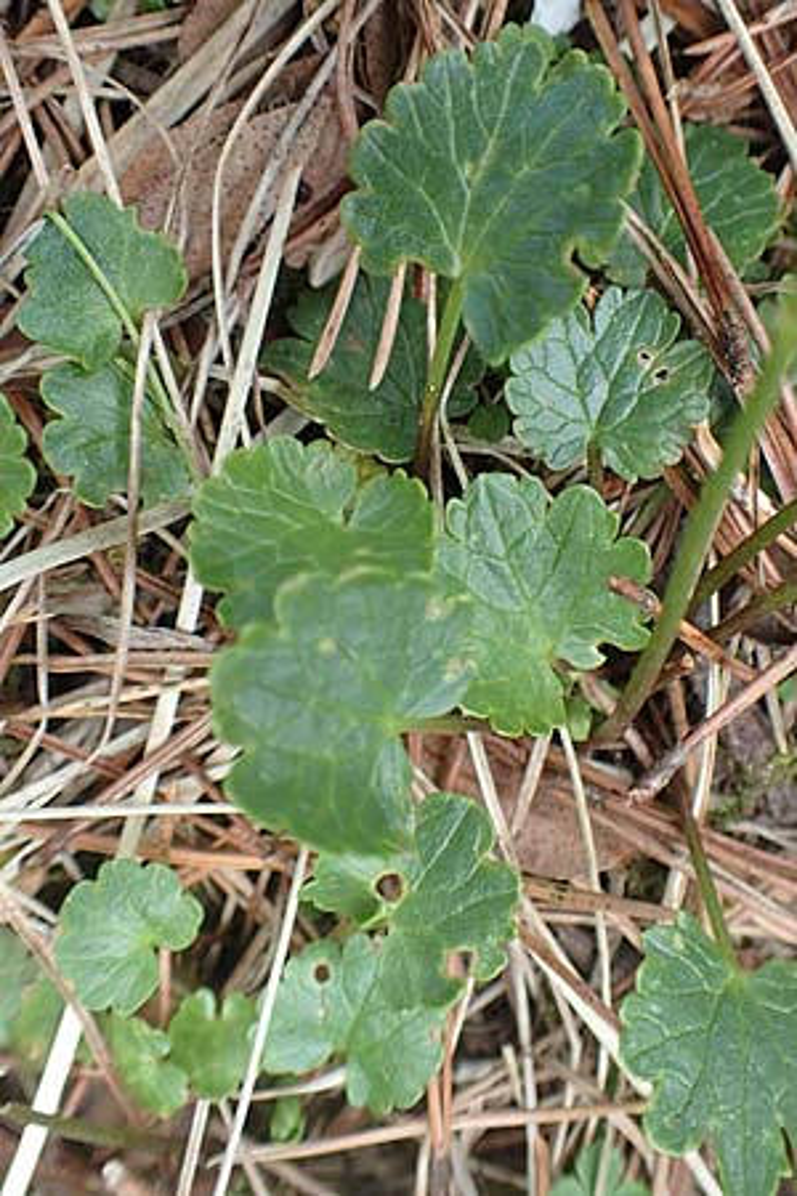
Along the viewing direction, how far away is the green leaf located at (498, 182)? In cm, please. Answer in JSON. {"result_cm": 28.8}
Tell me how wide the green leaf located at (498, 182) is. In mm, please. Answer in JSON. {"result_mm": 36}
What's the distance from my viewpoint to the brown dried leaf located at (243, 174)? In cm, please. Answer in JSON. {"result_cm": 32.2}
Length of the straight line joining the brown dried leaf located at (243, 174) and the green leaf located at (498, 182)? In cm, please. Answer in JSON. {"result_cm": 4.9}
